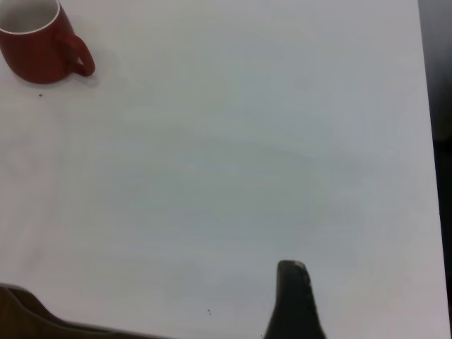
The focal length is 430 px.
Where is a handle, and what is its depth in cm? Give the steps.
Pixel: (85, 68)
Edges: (68, 35), (88, 76)
Size in the image = sqrt((88 - 68)^2 + (76 - 35)^2) = 46 px
Real size: about 5.9 cm
Distance from the camera = focal length * real size / size in the image = 430 * 5.9 / 46 = 55.2 cm
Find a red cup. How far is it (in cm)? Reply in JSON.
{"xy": [41, 49], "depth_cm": 52.1}
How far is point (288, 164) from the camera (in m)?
0.543
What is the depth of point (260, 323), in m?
0.451
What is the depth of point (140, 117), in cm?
56.6
